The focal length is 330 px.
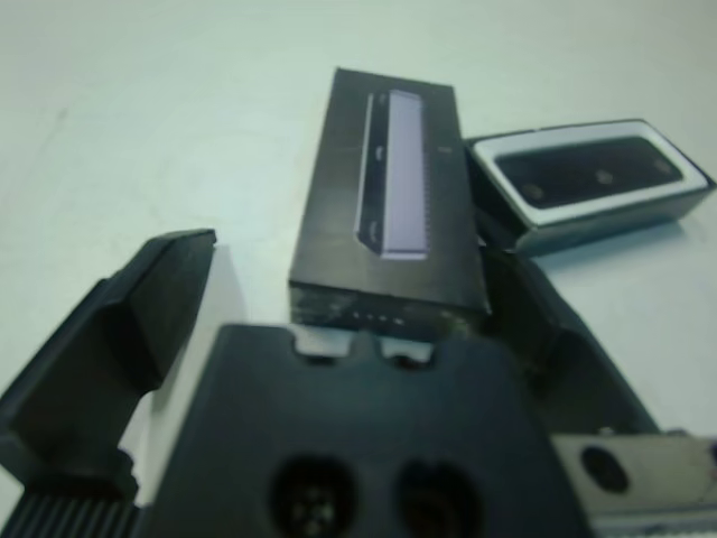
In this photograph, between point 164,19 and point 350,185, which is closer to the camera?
point 350,185

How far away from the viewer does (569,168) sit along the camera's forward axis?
0.419ft

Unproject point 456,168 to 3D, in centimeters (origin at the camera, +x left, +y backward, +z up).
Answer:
(-4.1, -11.5, 3.5)

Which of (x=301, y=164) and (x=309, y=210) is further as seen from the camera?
(x=301, y=164)

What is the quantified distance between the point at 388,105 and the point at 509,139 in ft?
0.165

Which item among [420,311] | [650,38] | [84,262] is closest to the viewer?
[420,311]

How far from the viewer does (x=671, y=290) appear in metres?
0.122

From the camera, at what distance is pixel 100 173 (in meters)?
0.133

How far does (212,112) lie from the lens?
16.2 cm

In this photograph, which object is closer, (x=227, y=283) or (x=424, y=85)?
(x=227, y=283)

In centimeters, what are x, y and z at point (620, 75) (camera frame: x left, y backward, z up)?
(-19.4, -22.2, 13.5)

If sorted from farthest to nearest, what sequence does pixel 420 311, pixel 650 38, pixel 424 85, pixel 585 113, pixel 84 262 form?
pixel 650 38, pixel 585 113, pixel 424 85, pixel 84 262, pixel 420 311

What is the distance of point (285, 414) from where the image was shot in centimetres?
4.6

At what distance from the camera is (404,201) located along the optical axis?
0.341 feet

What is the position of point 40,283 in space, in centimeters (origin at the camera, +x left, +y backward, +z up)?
(9.5, -10.5, -0.4)

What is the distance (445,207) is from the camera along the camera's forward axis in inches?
4.09

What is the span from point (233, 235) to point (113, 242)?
0.041 meters

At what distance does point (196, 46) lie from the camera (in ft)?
0.651

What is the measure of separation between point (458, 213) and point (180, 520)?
0.321ft

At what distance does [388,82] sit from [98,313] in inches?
5.38

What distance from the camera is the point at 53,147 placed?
140 mm

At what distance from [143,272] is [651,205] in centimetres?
17.4

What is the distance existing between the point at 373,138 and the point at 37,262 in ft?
0.401
